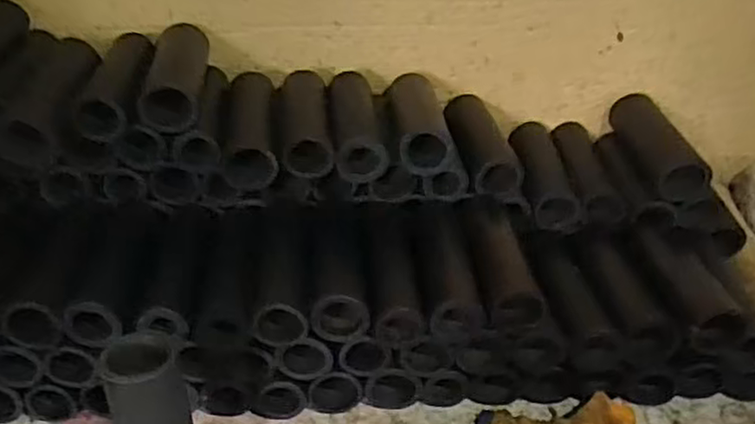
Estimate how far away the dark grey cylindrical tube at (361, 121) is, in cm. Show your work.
Endpoints: (340, 73), (369, 182)
Real span: about 12.7 cm
Apparent span = sqrt((369 - 340)^2 + (182 - 73)^2) = 113 px
Focal length: about 690 px
Distance from the camera = focal length * real span / apparent span = 690 * 12.7 / 113 = 77.5 cm
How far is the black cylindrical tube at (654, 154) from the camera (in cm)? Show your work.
Endpoints: (615, 101), (699, 199)
Real span: about 15.9 cm
Apparent span = sqrt((699 - 615)^2 + (199 - 101)^2) = 129 px
Distance from the camera = focal length * real span / apparent span = 690 * 15.9 / 129 = 85.0 cm
